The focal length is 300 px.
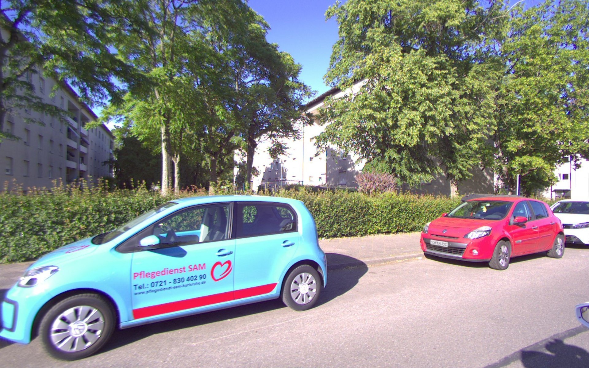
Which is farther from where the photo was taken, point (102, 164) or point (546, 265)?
point (102, 164)

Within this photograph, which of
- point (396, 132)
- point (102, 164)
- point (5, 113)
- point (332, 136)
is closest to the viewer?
point (5, 113)

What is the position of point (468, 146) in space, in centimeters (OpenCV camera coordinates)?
(1131, -254, 1992)

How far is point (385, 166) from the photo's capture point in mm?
17971

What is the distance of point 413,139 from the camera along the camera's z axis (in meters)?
15.3

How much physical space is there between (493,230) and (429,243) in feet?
4.29

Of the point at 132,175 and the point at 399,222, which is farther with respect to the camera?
the point at 132,175

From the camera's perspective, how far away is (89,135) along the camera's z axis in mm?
51069

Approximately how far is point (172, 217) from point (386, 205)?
8.44 m

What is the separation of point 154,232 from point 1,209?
4.35 meters

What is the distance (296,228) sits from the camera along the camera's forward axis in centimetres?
404

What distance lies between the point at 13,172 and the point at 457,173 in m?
34.3

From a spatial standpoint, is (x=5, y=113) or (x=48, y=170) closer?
(x=5, y=113)

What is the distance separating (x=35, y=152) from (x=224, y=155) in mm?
18723

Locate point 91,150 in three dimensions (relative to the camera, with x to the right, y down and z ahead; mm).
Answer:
(-36017, -6093, 53076)

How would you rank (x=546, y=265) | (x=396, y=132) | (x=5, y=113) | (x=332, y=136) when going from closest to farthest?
(x=546, y=265), (x=5, y=113), (x=396, y=132), (x=332, y=136)

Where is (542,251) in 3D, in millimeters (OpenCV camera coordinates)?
(6186, 1588, 7592)

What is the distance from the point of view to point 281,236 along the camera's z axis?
3.96m

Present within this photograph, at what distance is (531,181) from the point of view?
3317cm

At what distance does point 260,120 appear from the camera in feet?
74.1

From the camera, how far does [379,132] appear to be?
1708 centimetres

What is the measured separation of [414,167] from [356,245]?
1116cm

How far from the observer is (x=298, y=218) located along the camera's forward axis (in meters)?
4.07
